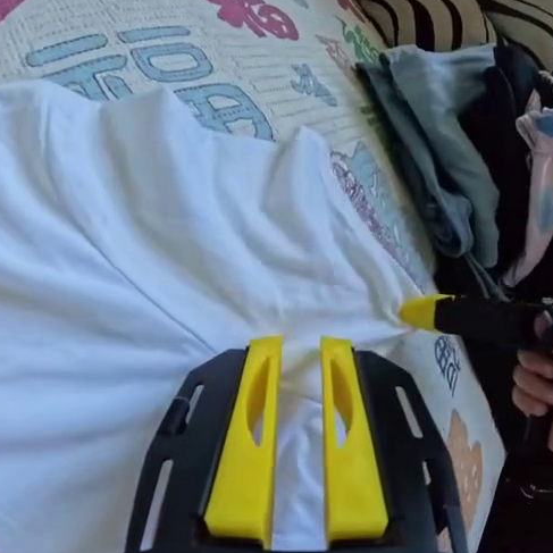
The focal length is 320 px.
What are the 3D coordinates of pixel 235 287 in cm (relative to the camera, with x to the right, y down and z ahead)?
(-2.0, 0.5, 15.5)

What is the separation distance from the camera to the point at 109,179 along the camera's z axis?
130 millimetres

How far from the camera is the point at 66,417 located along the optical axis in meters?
0.090

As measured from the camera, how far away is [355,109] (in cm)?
30.1

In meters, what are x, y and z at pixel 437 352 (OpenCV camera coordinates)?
(0.151, 0.067, 0.267)

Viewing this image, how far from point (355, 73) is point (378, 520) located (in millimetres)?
415

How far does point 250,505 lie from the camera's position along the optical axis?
57mm

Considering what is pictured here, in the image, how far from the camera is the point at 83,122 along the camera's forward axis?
13.0 centimetres

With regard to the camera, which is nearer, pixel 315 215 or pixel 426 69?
pixel 315 215

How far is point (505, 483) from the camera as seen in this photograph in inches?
16.16

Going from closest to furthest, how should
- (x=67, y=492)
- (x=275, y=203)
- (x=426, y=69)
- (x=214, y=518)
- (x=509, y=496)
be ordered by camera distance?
(x=214, y=518) → (x=67, y=492) → (x=275, y=203) → (x=426, y=69) → (x=509, y=496)

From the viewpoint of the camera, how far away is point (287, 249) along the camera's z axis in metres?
0.178

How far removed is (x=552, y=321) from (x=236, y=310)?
18.1 centimetres

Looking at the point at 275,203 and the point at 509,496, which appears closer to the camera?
the point at 275,203

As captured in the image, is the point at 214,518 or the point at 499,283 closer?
the point at 214,518

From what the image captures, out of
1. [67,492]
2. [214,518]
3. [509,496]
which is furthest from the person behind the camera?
[509,496]

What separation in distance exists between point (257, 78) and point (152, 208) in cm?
15.0

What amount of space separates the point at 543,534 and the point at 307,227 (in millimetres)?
624

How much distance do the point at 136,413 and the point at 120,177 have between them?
0.100 meters

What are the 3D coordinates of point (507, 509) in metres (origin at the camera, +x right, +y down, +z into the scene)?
(0.421, 0.407, 0.376)

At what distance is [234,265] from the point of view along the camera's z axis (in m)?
0.155

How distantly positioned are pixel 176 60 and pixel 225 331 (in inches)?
6.86

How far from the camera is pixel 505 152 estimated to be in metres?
0.285
